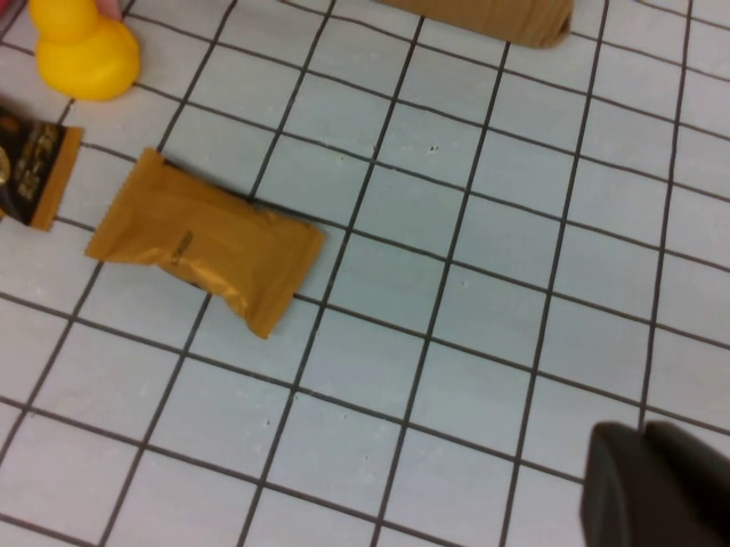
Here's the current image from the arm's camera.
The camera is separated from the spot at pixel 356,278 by 0.312 m.
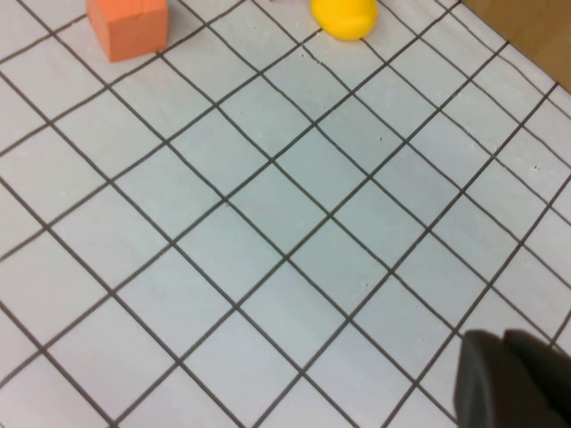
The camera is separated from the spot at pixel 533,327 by 0.322 m.
